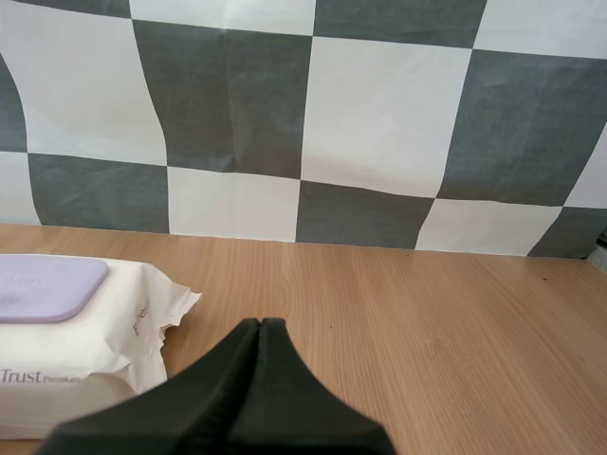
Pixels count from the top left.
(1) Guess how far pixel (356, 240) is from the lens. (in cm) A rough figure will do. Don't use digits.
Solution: Forty-eight centimetres.
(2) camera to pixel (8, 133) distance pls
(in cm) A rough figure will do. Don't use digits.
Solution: Forty centimetres.
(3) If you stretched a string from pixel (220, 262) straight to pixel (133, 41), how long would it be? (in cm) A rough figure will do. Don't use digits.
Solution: Twenty-three centimetres.
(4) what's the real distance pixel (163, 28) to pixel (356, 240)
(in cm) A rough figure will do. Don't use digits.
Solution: Thirty-one centimetres.
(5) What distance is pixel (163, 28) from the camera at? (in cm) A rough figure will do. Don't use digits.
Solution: Thirty-two centimetres.
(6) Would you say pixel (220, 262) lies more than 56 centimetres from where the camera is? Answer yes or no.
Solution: No.
